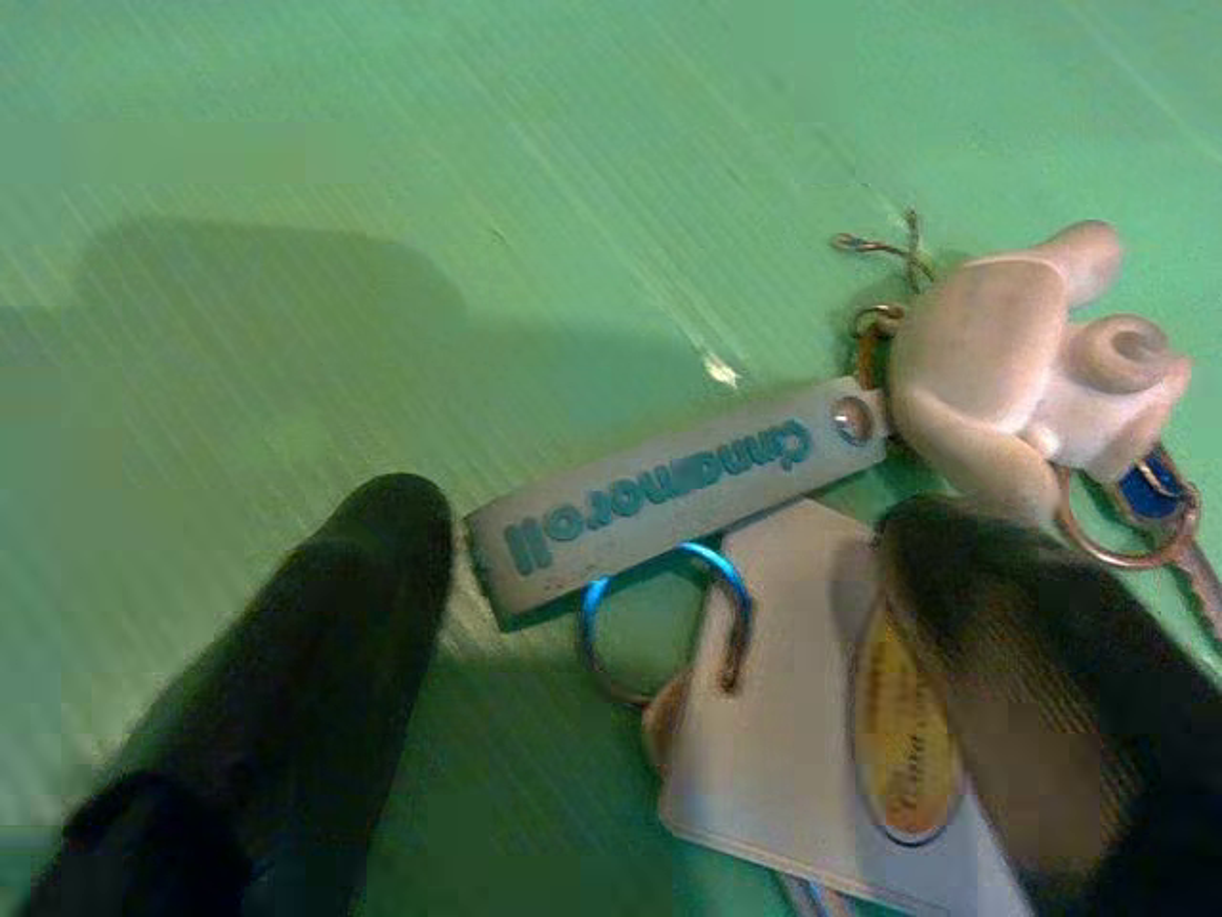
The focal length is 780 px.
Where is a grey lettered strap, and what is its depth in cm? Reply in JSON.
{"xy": [659, 490], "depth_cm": 10.4}
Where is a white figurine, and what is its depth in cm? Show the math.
Pixel: (1024, 362)
Edges: (957, 264), (1112, 480)
Apparent span = √((1112 - 957)² + (480 - 264)²) = 266 px
Physical span ≈ 4.0 cm
Distance from the camera = focal length · physical span / apparent span = 780 · 4.0 / 266 = 11.7 cm
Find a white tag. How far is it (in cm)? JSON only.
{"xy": [839, 782], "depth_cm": 9.7}
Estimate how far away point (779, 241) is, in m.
0.133
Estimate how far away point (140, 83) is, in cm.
11.9
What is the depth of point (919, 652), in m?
0.093
